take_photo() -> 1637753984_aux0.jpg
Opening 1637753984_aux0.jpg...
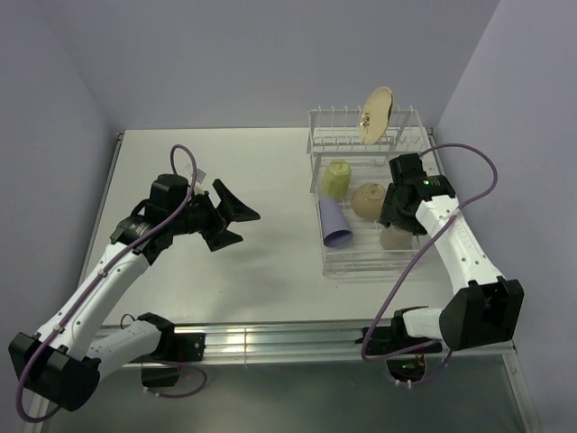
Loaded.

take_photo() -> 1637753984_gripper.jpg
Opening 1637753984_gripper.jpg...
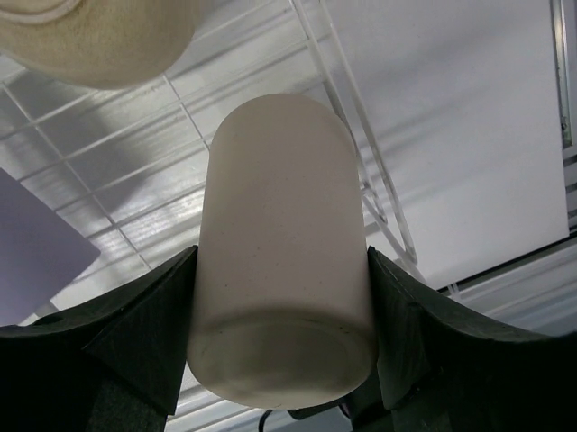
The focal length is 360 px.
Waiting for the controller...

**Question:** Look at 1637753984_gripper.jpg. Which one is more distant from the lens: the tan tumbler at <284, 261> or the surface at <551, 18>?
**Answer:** The surface at <551, 18> is further.

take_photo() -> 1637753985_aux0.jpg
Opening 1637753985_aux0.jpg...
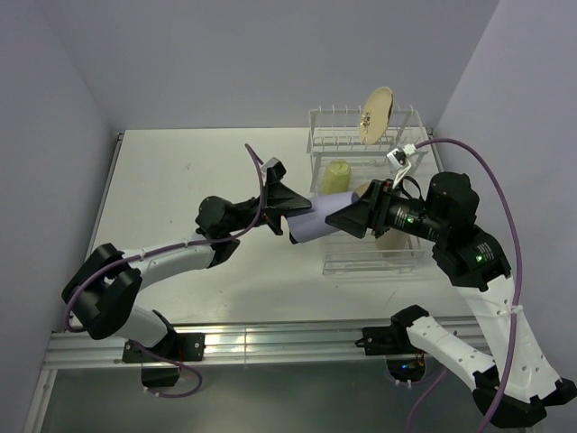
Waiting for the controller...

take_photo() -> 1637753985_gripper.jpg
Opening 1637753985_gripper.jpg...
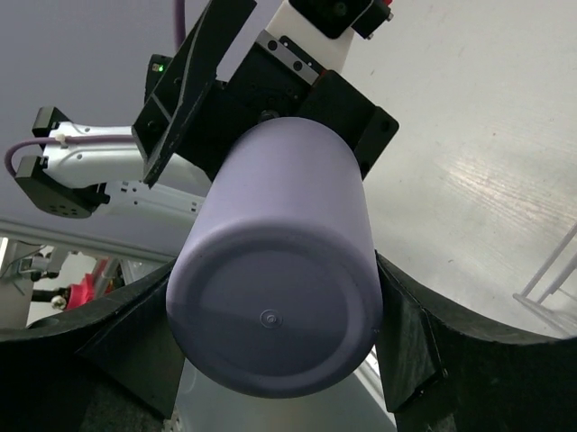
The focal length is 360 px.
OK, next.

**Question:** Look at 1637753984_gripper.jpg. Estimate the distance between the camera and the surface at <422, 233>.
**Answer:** Its depth is about 32.5 cm.

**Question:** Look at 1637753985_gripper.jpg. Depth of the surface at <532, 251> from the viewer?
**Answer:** About 40.3 cm from the camera.

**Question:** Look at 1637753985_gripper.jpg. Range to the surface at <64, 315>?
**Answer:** Roughly 8.0 cm.

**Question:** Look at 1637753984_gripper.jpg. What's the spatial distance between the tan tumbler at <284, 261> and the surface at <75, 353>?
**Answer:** Somewhere around 5.7 cm.

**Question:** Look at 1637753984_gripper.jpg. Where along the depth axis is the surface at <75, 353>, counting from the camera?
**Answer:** Its depth is about 6.5 cm.

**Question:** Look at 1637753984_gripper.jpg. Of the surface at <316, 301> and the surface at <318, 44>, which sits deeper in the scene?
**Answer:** I'd go with the surface at <318, 44>.

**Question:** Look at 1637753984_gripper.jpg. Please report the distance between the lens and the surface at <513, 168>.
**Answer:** It's roughly 30.7 cm from the lens.

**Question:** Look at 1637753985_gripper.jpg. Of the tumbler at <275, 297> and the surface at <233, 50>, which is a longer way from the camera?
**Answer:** That would be the surface at <233, 50>.

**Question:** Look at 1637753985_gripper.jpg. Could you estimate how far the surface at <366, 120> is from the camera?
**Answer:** I'd estimate 23.4 cm.

